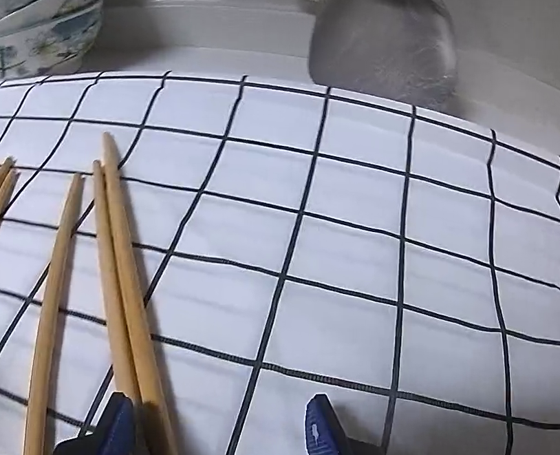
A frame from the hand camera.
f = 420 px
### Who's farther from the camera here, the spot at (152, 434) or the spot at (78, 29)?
The spot at (78, 29).

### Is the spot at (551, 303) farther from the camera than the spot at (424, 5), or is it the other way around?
The spot at (424, 5).

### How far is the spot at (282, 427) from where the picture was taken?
0.121 m.

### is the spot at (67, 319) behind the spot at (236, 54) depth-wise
No.

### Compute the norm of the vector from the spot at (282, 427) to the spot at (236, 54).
0.295 m.

